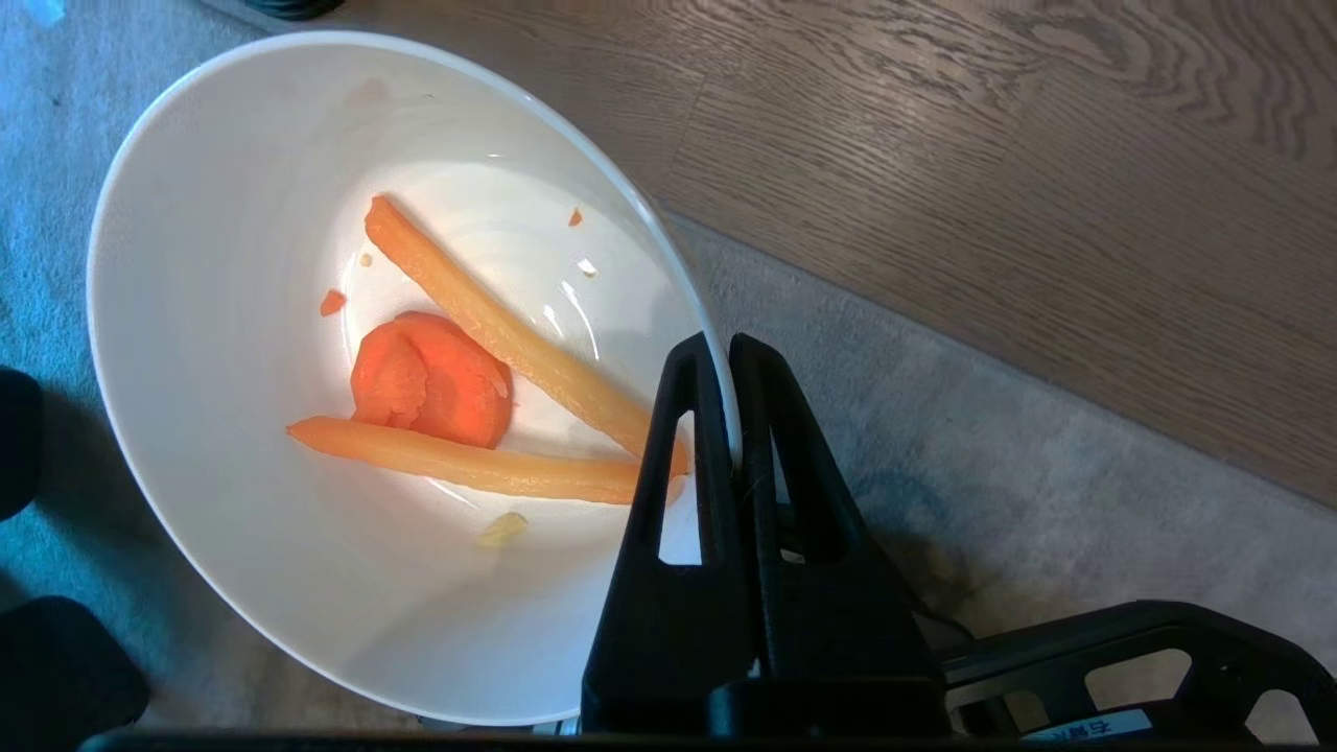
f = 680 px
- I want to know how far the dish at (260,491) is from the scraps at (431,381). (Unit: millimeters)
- It's about 42 millimeters.
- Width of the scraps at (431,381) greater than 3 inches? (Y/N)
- N.
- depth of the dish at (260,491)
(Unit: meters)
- Roughly 0.142 meters from the viewpoint.
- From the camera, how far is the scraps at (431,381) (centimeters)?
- It's 14.6 centimeters away.
